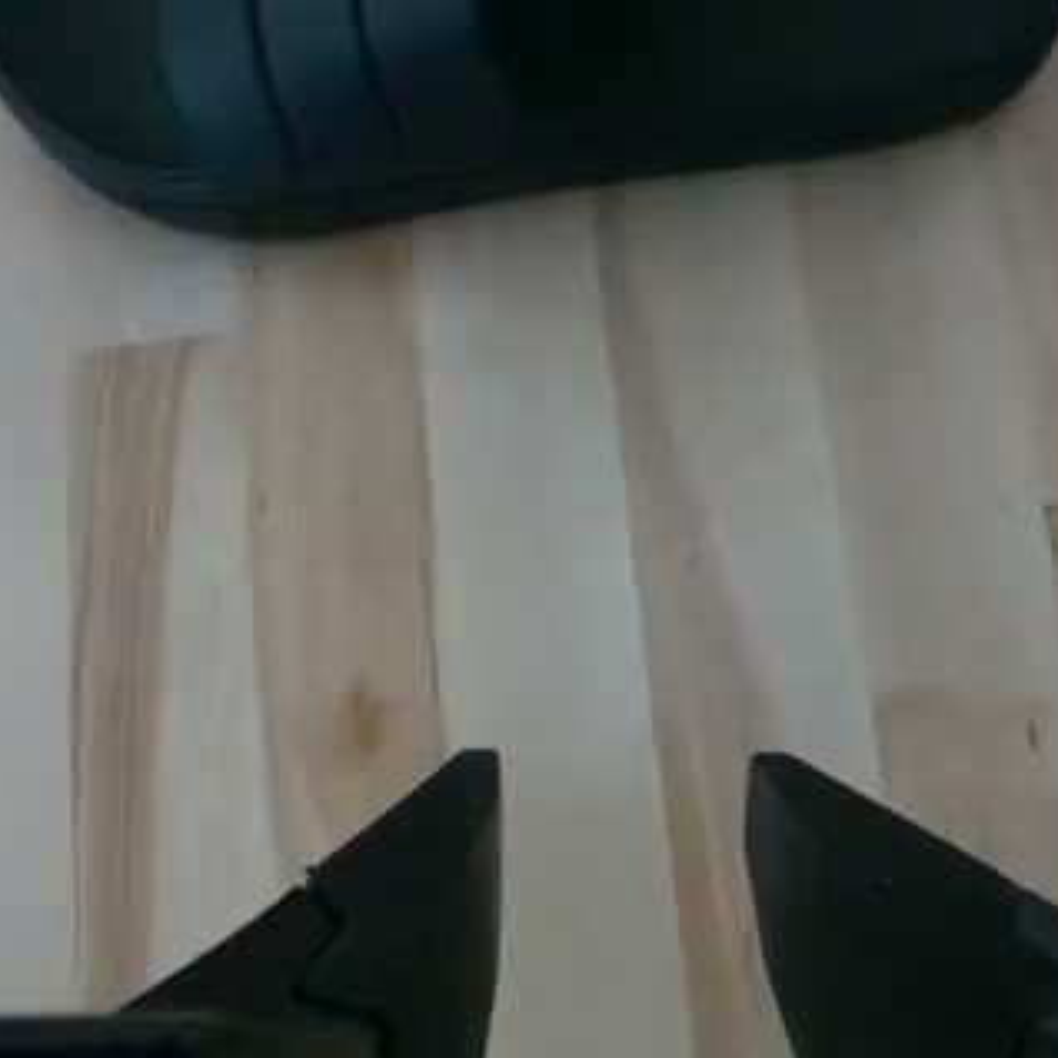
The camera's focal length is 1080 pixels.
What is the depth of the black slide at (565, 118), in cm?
24.6
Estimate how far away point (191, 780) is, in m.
0.234
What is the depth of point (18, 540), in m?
0.249
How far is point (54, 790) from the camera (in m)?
0.236
